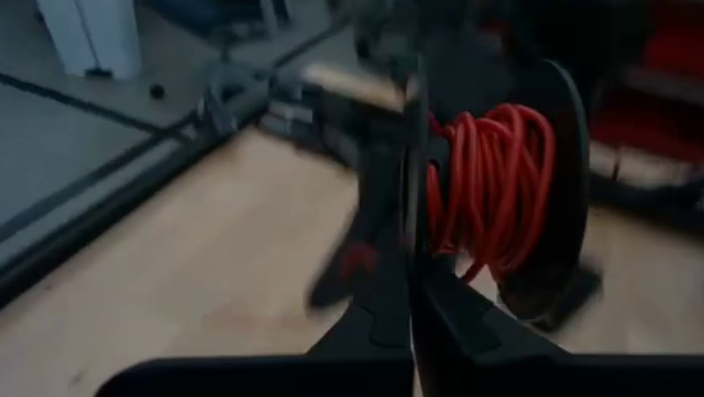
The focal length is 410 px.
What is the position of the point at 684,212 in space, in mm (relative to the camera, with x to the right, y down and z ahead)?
(418, 18, 490)

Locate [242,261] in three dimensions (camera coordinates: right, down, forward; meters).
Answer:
(-0.098, 0.057, 0.380)

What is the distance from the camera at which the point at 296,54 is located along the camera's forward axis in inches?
111.04

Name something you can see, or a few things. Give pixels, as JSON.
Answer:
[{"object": "red cord", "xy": [491, 184]}]

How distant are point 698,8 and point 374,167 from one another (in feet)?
6.401

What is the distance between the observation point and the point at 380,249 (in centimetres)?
20.5

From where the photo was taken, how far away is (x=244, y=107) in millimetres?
559

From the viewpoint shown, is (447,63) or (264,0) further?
(264,0)

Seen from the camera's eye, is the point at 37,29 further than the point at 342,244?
Yes

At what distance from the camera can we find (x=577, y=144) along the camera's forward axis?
0.342ft

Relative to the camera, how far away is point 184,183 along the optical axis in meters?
0.457

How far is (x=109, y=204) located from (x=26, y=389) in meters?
0.166

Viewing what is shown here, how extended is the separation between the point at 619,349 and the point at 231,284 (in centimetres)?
34.4

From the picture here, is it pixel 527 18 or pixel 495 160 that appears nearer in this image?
pixel 495 160

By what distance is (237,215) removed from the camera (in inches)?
16.79

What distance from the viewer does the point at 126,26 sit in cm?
215.0

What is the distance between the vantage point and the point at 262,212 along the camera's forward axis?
43.4 cm
